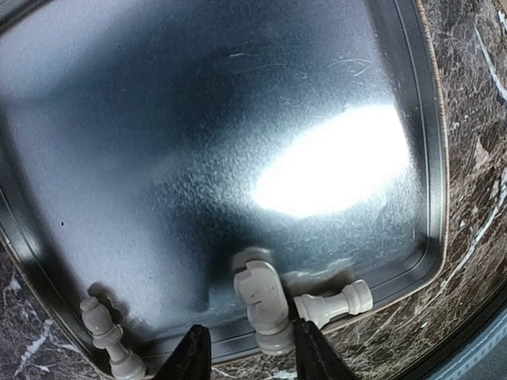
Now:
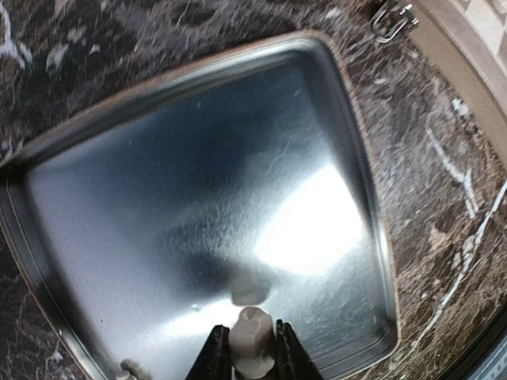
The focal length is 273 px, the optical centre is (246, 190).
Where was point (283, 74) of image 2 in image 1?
out of view
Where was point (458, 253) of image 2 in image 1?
[497, 181]
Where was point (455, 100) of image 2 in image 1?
[500, 13]
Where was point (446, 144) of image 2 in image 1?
[492, 52]
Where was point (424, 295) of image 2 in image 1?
[462, 223]
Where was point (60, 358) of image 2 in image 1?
[19, 288]
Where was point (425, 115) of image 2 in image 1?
[474, 14]
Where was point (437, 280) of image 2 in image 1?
[476, 208]
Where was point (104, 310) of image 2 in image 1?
[67, 213]
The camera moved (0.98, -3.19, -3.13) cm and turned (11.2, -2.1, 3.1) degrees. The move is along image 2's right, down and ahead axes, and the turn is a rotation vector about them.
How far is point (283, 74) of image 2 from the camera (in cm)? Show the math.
Same point in image 1: out of view, so can't triangulate
Depth ≈ 10.9 cm
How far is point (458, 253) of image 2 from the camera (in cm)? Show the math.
Same point in image 1: (497, 181)
Lens distortion: too large to triangulate
Depth ≈ 13.1 cm
